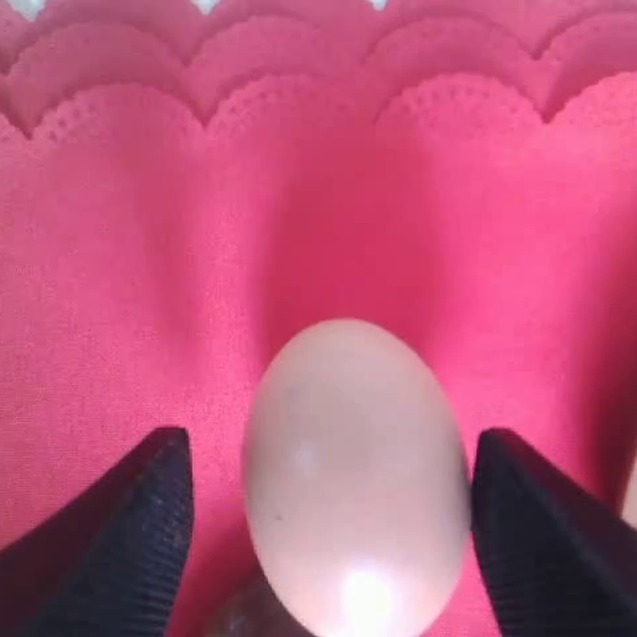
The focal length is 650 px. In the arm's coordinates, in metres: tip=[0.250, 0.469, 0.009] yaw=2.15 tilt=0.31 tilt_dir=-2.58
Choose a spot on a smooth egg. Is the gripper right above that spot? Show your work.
Smooth egg: pixel (354, 477)
Going straight down, the gripper lands at: (339, 476)
Offset right in the picture ≈ 0.002 m
Offset up in the picture ≈ 0.006 m
Picture right, in the arm's axes = (cos(yaw), sin(yaw)) = (cos(2.15), sin(2.15)) = (-0.547, 0.837)
Picture up, in the arm's axes = (-sin(yaw), cos(yaw)) = (-0.837, -0.547)
Move = offset right · picture right + offset up · picture up = 0.002 · (-0.547, 0.837) + 0.006 · (-0.837, -0.547) = (-0.006, -0.002) m
Target = tip + move = (0.250, 0.469) + (-0.006, -0.002) = (0.244, 0.467) m
Distance to move = √((-0.006)² + (-0.002)²) = 0.006 m
Lined up (within 0.02 m)? 0.006 < 0.02, so yes
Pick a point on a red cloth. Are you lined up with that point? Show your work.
Red cloth: pixel (449, 173)
Going straight down, the gripper lands at: (339, 476)
Offset right in the picture ≈ 0.024 m
Offset up in the picture ≈ 0.059 m
Picture right, in the arm's axes = (cos(yaw), sin(yaw)) = (cos(2.15), sin(2.15)) = (-0.547, 0.837)
Picture up, in the arm's axes = (-sin(yaw), cos(yaw)) = (-0.837, -0.547)
Move = offset right · picture right + offset up · picture up = 0.024 · (-0.547, 0.837) + 0.059 · (-0.837, -0.547) = (-0.063, -0.012) m
Target = tip + move = (0.250, 0.469) + (-0.063, -0.012) = (0.187, 0.457) m
Distance to move = √((-0.063)² + (-0.012)²) = 0.064 m
Lined up (within 0.02 m)? 0.064 ≥ 0.02, so no
